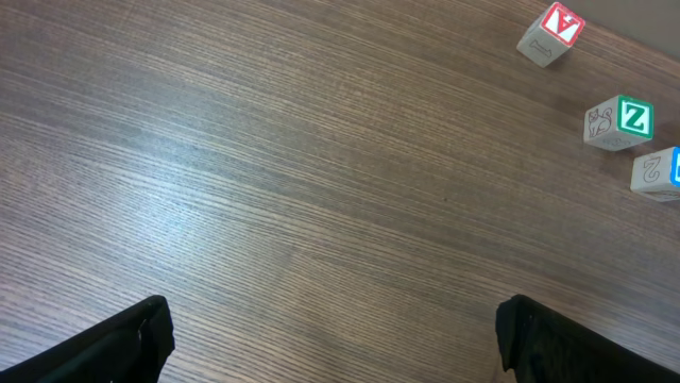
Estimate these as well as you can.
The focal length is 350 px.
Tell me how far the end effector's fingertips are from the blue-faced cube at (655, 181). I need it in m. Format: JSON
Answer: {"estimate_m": 0.293}
